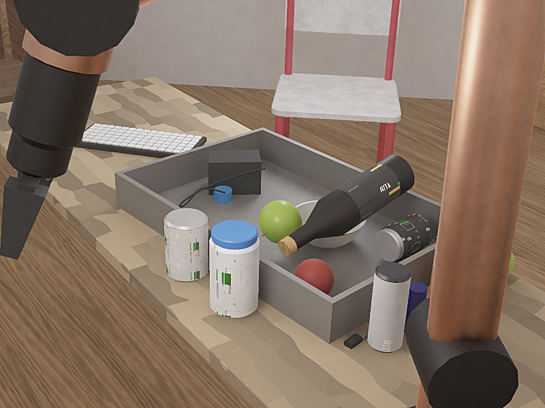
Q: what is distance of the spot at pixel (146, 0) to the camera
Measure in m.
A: The distance from the camera to the spot at pixel (146, 0) comes out to 0.67 metres.
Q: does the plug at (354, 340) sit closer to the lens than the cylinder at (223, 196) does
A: Yes.
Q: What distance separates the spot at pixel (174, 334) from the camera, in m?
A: The camera is separated from the spot at pixel (174, 334) by 2.19 metres.
